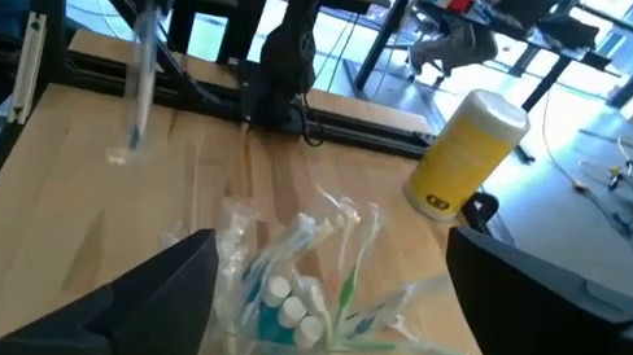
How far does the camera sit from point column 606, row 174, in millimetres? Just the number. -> 3483
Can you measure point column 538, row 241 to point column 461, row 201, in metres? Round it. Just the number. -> 2.03
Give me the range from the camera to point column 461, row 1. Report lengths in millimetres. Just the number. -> 2277
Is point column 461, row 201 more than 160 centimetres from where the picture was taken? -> no
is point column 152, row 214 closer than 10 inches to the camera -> no
